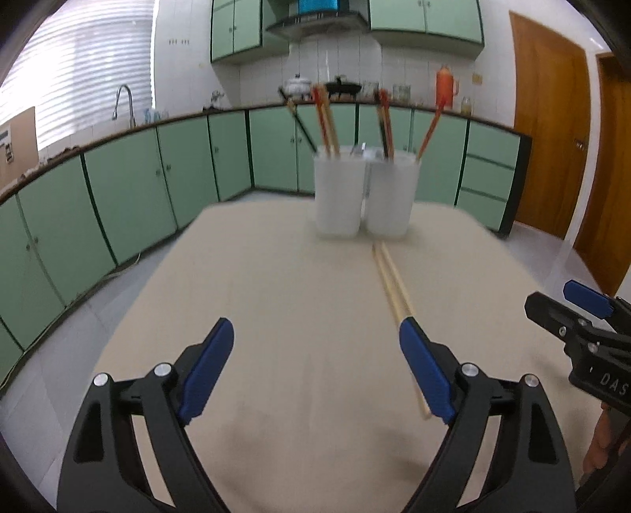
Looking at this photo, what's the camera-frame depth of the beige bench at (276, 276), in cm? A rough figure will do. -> Maybe 28 centimeters.
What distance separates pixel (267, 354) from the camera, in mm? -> Estimated at 191 millimeters.
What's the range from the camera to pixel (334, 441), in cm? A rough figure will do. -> About 13 centimeters from the camera.
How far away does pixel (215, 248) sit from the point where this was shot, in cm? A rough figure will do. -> It's 33 centimeters away.
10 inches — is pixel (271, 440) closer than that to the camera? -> Yes.
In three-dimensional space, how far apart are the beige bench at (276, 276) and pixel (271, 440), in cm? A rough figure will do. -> Around 18 centimeters.
